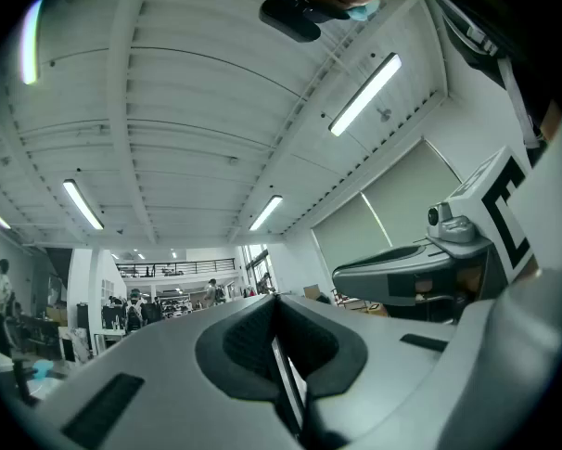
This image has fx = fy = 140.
> How far is the point at (351,253) from the point at (330,133)?
(1) 1.47 meters
(2) 2.75 meters
(3) 5.13 meters
2
> Taking depth into account, what's the distance between the point at (376,227) and the point at (195,187)?
(1) 8.09 meters
(2) 3.75 meters
(3) 11.89 meters
(4) 5.51 meters
2
> I'd like the distance from the camera to the point at (330,133).
(1) 2.74 meters
(2) 1.93 meters
2
> 1 meter: is the point at (376,227) farther than that from the camera?
(1) No
(2) Yes
2
